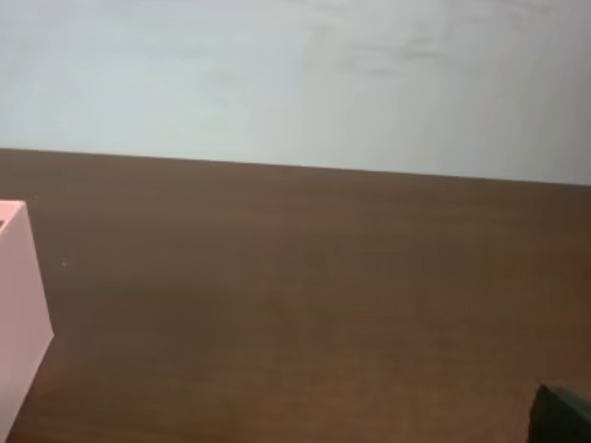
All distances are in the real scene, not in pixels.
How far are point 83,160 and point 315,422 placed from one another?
0.431 m

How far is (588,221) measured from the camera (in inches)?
21.79

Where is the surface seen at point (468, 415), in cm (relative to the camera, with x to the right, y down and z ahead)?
(10.0, 11.4, 32.1)

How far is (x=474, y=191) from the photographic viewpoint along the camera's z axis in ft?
1.944

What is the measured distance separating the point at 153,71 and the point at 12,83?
0.550ft

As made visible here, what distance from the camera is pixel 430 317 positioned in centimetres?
40.0

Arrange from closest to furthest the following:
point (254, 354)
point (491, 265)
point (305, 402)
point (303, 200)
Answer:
point (305, 402), point (254, 354), point (491, 265), point (303, 200)

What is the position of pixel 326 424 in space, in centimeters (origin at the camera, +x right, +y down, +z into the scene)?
(1.7, 11.5, 30.6)

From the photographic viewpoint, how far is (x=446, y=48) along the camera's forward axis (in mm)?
554

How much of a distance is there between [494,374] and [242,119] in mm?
371

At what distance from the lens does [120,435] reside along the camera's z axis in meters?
0.284

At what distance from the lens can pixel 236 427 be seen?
0.298 metres

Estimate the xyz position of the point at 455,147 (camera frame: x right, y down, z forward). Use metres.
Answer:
(0.174, -0.081, 0.606)

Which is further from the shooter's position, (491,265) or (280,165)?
(280,165)

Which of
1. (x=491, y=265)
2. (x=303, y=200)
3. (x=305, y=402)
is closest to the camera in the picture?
(x=305, y=402)

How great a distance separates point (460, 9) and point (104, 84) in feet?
1.241

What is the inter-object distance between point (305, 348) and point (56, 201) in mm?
303

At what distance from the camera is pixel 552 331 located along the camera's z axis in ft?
1.298

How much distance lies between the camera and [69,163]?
0.587 m

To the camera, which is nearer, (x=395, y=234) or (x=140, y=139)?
(x=395, y=234)

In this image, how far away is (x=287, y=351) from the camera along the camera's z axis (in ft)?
1.163

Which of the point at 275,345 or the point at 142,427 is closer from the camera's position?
the point at 142,427

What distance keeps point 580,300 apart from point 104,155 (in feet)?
1.636
